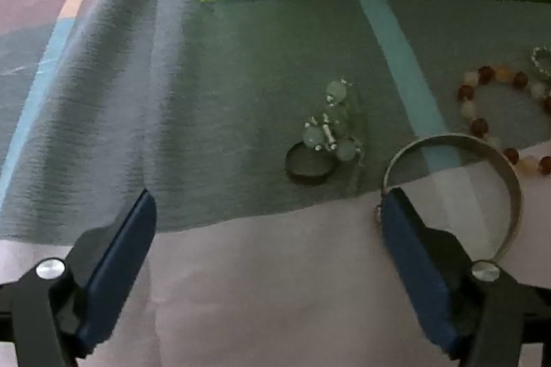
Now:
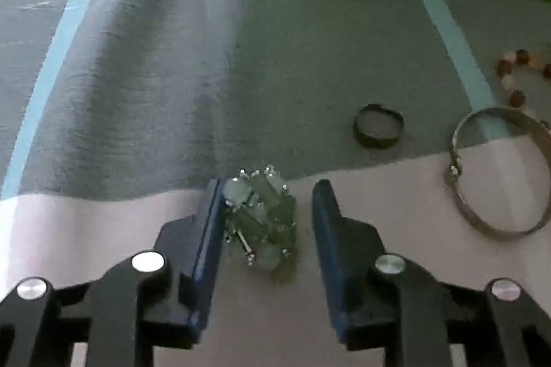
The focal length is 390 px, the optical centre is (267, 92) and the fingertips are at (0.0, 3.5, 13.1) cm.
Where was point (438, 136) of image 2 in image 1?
[372, 171]
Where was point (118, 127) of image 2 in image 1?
[71, 180]
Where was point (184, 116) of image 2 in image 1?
[123, 168]
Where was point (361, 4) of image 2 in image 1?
[303, 38]
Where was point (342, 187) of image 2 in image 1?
[259, 230]
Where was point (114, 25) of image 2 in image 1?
[67, 89]
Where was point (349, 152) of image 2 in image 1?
[273, 195]
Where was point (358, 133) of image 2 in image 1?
[287, 172]
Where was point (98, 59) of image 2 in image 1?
[52, 122]
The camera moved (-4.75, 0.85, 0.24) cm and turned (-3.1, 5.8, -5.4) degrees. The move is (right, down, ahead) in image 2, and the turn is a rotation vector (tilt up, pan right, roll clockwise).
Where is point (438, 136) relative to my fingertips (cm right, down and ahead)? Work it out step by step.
Same point in image 1: (372, 171)
Lens distortion: too large to triangulate
Depth: about 14.9 cm
Right of the camera: about 7.1 cm
Down from the camera: about 1.8 cm
From the fingertips = (right, down, depth) - fingertips = (7.1, 1.8, 14.9) - (0.0, 3.5, 13.1) = (7.1, -1.7, 1.8) cm
Between the fingers? no
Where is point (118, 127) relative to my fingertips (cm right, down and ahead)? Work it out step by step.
Same point in image 1: (71, 180)
Lens distortion: too large to triangulate
Depth: about 14.3 cm
Right of the camera: about -5.8 cm
Down from the camera: about 1.3 cm
From the fingertips = (right, down, depth) - fingertips = (-5.8, 1.3, 14.3) - (0.0, 3.5, 13.1) = (-5.8, -2.2, 1.2) cm
Between the fingers? no
